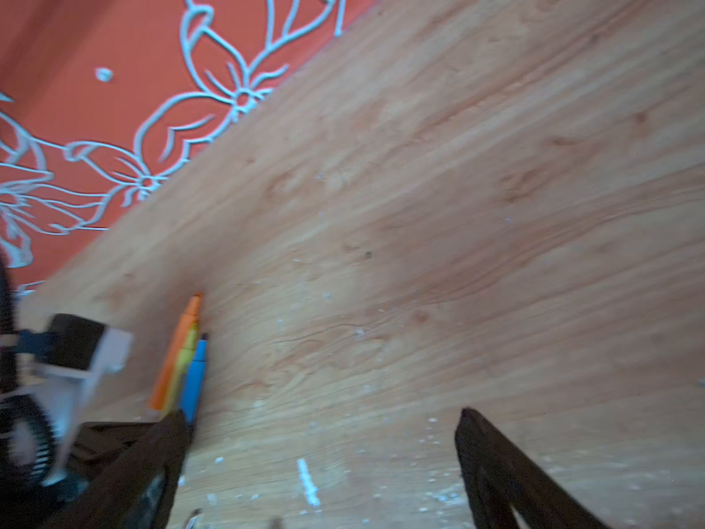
The spot at x=197, y=192 sits deeper in the scene than the spot at x=575, y=115, by 190mm.
Of the spot at x=220, y=76 and the spot at x=355, y=210, the one with the larger depth is the spot at x=220, y=76.
Checking the spot at x=324, y=121 against the spot at x=158, y=189, the one with less depth is the spot at x=324, y=121.
From where the picture was taken, the spot at x=158, y=397 is about 287mm away.
